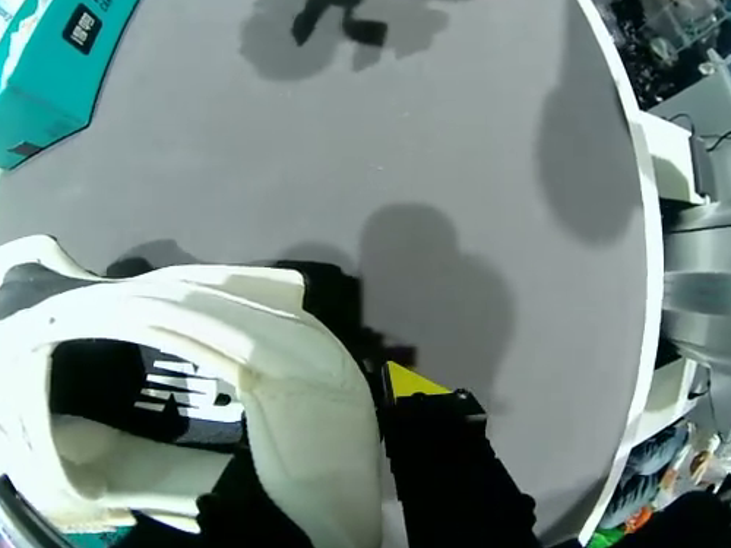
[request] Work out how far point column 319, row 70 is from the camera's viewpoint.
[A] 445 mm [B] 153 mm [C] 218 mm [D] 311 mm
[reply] C
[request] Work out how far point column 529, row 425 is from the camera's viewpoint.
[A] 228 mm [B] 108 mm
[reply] A
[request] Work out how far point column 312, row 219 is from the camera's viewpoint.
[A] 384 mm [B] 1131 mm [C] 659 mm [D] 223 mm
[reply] D
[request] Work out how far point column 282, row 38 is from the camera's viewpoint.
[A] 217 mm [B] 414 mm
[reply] A
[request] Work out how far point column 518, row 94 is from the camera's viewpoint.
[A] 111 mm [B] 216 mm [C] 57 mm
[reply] B
